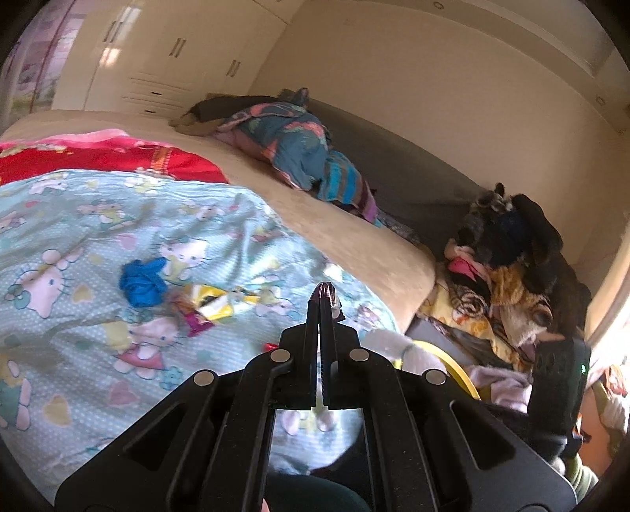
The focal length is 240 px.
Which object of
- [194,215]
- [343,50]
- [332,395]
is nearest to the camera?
[332,395]

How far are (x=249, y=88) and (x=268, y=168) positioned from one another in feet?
7.127

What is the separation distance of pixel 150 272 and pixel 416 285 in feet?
2.693

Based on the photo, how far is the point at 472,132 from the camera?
1.464 meters

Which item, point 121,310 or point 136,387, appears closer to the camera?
point 136,387

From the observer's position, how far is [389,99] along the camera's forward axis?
1.778 meters

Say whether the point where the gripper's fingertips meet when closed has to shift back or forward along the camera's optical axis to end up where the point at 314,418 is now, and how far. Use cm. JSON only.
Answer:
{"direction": "forward", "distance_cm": 10.7}

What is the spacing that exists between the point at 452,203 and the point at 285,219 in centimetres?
124.8

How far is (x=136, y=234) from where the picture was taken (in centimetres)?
29.7

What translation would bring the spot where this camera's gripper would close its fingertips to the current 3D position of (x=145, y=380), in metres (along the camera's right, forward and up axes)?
(-0.163, 0.035, -0.090)

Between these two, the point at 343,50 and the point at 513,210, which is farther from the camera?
the point at 343,50

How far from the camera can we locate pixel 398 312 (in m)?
0.608

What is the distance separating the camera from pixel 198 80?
6.564ft

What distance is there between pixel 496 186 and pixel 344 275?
1.507m

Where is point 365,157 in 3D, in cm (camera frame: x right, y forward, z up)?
(39.3, 174.7, 71.7)

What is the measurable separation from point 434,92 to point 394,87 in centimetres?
36.7

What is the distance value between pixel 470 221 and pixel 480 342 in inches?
23.44

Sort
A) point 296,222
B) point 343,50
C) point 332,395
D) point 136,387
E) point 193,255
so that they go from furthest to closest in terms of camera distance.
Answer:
1. point 343,50
2. point 296,222
3. point 193,255
4. point 136,387
5. point 332,395

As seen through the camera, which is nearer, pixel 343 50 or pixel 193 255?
pixel 193 255

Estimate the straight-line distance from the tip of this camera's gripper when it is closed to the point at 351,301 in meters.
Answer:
0.355

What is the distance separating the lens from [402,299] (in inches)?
26.40

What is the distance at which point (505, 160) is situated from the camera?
135.9 centimetres

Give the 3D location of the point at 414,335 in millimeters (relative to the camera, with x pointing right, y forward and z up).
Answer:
(471, 1028, -399)

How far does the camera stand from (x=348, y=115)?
73.81 inches

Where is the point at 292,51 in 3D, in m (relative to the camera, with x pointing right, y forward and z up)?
(-0.276, 2.208, 2.430)

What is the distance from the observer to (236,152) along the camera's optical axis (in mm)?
1309

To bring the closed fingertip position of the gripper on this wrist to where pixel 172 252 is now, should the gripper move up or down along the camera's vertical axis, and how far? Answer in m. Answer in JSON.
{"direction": "up", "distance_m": 0.032}
